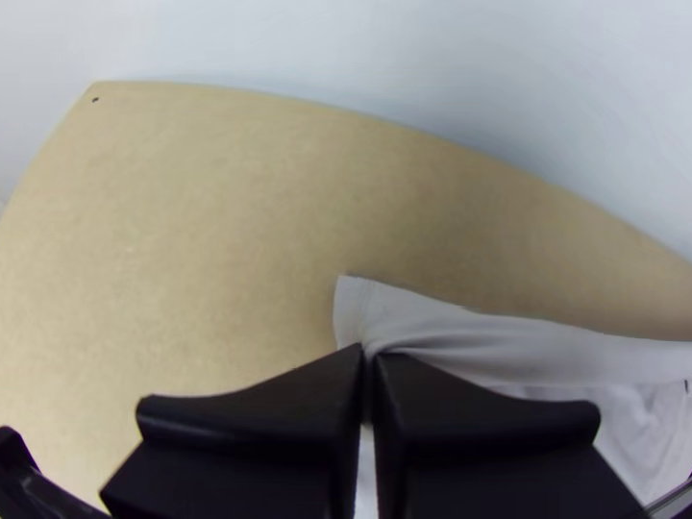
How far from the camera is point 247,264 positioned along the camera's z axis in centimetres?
17.1

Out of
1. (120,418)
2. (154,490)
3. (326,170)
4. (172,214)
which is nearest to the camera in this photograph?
(154,490)

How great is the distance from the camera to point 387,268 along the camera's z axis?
18.9 centimetres

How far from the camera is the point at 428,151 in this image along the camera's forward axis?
0.789 feet

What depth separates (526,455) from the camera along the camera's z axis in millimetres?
37

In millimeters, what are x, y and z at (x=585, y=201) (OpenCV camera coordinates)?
(246, -62, 275)

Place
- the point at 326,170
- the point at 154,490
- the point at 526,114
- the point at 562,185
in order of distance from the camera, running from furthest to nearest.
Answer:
1. the point at 562,185
2. the point at 526,114
3. the point at 326,170
4. the point at 154,490

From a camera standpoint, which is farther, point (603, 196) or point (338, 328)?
point (603, 196)

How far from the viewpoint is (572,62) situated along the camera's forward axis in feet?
0.58

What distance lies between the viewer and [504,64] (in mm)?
197

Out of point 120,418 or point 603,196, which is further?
point 603,196

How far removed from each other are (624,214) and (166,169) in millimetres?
497

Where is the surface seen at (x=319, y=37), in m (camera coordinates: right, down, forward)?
(-0.021, -0.158, 0.198)

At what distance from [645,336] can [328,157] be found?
33.7 centimetres

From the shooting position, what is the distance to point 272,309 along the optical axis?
0.539ft

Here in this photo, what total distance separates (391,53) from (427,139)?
0.247 ft

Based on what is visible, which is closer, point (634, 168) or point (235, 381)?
point (235, 381)

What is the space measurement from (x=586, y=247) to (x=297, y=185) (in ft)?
0.83

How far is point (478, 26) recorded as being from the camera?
0.569ft

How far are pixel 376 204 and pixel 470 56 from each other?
135 millimetres

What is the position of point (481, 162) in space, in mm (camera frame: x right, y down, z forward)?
(110, -81, 251)

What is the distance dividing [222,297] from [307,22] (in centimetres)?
18.9

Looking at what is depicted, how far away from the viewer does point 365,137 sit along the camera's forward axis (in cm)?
23.1
